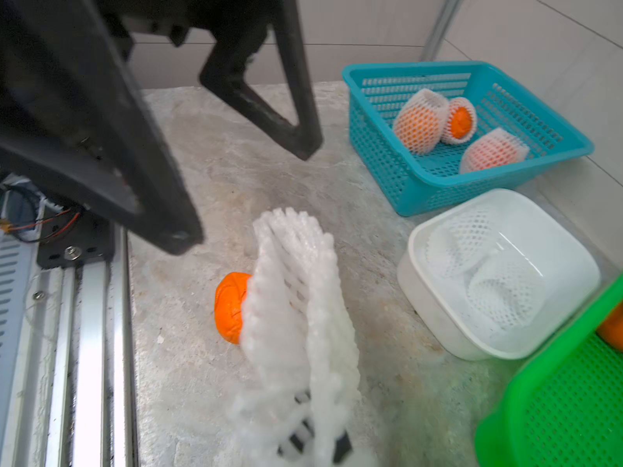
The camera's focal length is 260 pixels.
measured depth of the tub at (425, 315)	12.5 inches
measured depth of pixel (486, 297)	13.4 inches
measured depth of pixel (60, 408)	9.0 inches
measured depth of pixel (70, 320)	10.7 inches
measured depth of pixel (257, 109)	5.7 inches
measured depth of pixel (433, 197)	14.7 inches
